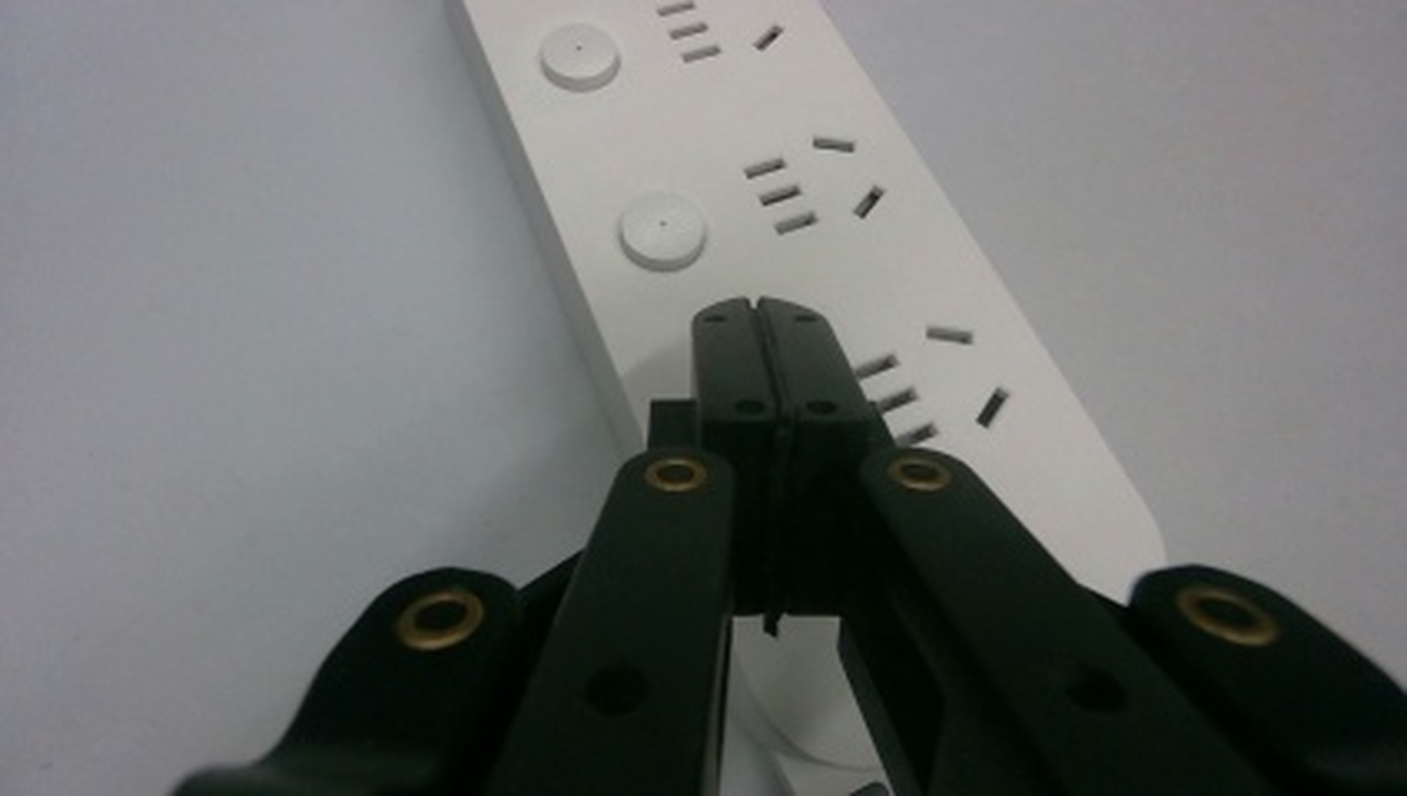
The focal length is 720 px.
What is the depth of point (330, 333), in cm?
14.6
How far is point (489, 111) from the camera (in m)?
0.161
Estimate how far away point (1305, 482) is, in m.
0.146
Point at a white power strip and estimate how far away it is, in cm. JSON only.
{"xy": [725, 177], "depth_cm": 13.0}
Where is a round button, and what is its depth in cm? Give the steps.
Pixel: (579, 48)
Edge pixels: (542, 58), (618, 58)
Size in pixels = 618 - 542 = 76 px
Actual size ≈ 1.4 cm
Depth = focal length * actual size / size in pixels = 720 * 1.4 / 76 = 13.3 cm
